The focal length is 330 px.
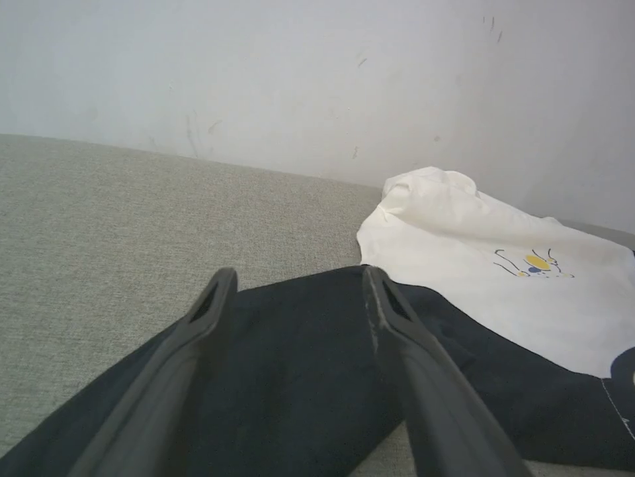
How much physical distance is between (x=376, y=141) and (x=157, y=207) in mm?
369

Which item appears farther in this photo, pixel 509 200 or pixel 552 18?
pixel 509 200

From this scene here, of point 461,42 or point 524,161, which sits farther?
point 524,161

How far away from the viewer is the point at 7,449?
0.426 feet

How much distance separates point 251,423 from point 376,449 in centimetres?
6.2

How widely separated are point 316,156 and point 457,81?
23.7 cm

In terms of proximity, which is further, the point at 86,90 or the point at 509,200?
the point at 509,200

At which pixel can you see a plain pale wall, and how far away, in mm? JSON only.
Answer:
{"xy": [287, 65], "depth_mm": 452}

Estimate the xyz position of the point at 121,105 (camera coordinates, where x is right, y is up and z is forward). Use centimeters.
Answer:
(-28.9, 19.5, 46.8)

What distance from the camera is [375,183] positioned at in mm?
577

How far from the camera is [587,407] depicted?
0.196m

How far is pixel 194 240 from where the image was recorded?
247 mm

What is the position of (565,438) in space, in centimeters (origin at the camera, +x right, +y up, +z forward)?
(13.9, -11.2, 18.2)

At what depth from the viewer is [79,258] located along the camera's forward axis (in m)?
0.212

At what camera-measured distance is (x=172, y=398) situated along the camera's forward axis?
6.2cm

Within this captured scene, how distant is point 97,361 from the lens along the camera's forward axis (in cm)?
16.3

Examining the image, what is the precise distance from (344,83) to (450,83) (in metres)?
0.157

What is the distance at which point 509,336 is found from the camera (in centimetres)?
23.4
